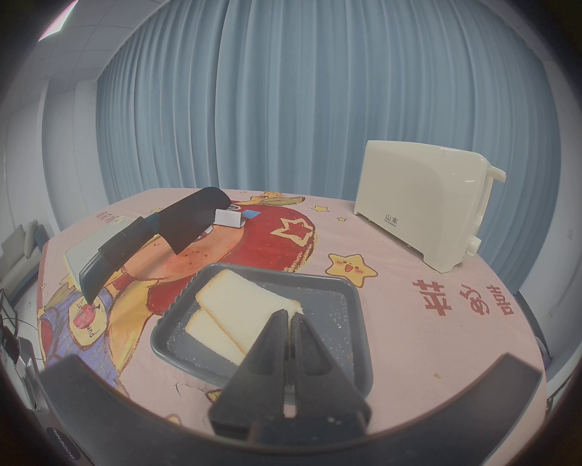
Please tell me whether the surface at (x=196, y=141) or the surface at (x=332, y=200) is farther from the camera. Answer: The surface at (x=196, y=141).
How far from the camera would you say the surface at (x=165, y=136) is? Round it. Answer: Around 39in.
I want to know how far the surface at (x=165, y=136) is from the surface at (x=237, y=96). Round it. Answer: Around 31in.
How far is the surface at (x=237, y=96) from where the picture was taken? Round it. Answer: Around 30in.
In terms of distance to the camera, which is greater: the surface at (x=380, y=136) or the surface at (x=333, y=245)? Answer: The surface at (x=380, y=136).
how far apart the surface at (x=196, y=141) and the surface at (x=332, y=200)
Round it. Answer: Around 44in.
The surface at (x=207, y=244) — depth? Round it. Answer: Around 8in.
